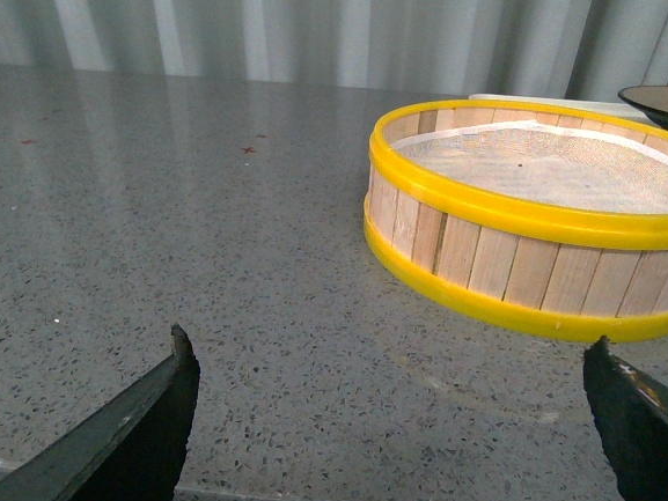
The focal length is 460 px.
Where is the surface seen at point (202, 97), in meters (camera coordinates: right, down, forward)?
(-0.187, -0.217, 0.666)

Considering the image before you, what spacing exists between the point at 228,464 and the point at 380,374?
0.073 metres

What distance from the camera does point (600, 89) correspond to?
716 mm

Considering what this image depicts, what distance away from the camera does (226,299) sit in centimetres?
24.3

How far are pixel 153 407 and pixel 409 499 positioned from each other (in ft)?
0.351

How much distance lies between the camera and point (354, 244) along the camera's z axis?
299mm

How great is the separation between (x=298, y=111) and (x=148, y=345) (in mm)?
463

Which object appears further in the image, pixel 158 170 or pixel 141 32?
pixel 141 32

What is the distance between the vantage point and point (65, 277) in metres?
0.257

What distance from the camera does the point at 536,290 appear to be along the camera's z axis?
215 millimetres

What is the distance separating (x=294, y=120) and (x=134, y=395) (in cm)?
51.8

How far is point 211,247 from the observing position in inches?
11.40

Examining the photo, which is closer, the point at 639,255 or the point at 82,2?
the point at 639,255

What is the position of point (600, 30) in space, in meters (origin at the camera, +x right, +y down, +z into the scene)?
(0.402, -0.332, 0.692)

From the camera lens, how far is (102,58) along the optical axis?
2.527 feet

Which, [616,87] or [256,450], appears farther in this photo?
[616,87]

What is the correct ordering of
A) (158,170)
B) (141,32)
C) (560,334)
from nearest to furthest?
(560,334) → (158,170) → (141,32)

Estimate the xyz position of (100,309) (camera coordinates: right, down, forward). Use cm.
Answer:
(-11.7, 3.0, 23.2)

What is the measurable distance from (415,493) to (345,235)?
18.4 cm

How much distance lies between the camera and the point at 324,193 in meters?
0.370

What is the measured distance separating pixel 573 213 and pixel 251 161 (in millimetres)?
303

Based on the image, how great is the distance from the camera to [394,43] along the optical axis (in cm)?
73.1

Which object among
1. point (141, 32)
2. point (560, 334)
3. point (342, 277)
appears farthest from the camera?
point (141, 32)
